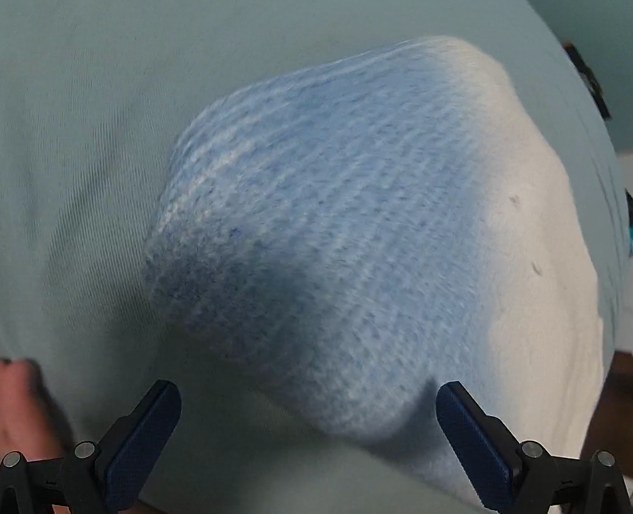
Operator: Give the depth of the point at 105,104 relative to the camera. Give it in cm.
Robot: 13.5
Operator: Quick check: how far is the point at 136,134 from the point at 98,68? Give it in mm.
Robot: 66
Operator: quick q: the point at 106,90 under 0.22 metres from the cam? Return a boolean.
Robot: true
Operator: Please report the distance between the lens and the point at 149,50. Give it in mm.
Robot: 145
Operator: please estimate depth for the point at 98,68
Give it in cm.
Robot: 13.3
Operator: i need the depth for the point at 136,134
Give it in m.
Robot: 0.142
